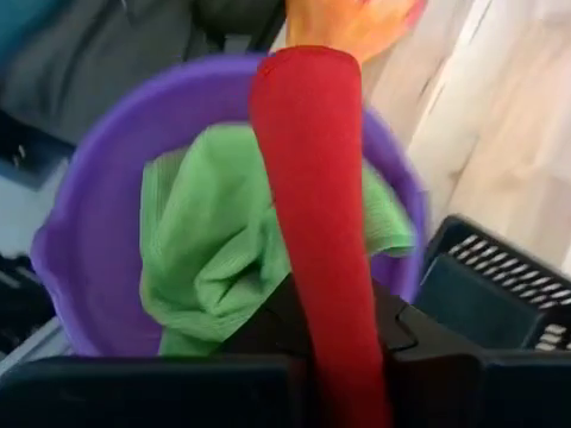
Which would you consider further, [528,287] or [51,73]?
[51,73]

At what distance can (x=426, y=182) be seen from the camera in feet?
0.972

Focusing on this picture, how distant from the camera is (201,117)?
20.0 cm

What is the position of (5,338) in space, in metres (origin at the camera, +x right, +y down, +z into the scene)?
(-0.227, 0.101, 0.315)

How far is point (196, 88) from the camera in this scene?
0.627 ft

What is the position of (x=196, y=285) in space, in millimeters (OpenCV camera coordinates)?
(-43, 35, 188)

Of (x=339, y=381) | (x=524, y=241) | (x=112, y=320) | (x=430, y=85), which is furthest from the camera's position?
(x=430, y=85)

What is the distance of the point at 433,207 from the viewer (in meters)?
0.292

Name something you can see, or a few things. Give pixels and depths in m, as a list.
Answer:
- green cloth (212, 249): 0.195 m

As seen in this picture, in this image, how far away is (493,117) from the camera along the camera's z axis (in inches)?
11.77

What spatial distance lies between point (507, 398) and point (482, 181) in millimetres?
289

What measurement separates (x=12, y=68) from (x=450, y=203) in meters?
0.632

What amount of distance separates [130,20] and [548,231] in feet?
1.888

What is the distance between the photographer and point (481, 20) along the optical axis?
0.314 metres

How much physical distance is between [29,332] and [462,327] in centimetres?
35.7

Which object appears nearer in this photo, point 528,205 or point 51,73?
point 528,205

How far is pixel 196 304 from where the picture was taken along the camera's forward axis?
191mm

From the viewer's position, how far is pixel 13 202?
118.3 centimetres
